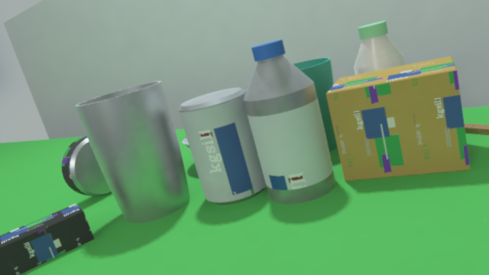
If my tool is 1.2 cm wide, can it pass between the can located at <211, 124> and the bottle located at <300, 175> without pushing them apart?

no

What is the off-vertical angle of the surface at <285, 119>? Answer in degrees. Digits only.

0

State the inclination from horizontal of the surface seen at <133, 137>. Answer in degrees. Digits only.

88

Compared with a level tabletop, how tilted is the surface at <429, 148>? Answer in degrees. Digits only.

90

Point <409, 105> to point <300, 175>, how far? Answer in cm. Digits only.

11.4

